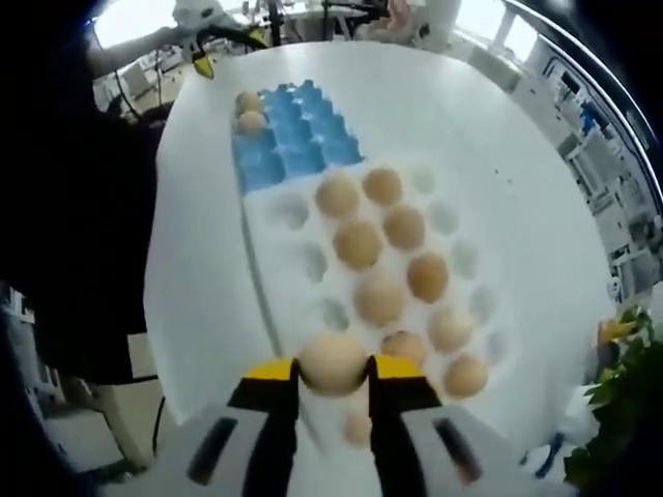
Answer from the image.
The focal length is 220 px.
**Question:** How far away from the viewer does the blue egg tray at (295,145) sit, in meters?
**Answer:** Approximately 0.242 m.

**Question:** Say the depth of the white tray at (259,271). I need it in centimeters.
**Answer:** Approximately 18.7 cm.

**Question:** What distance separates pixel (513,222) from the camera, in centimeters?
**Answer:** Approximately 25.9 cm.

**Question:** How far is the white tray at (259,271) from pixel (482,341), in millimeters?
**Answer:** Approximately 233 mm.

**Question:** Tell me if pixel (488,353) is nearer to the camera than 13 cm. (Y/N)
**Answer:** N.

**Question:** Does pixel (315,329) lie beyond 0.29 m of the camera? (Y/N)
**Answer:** N.

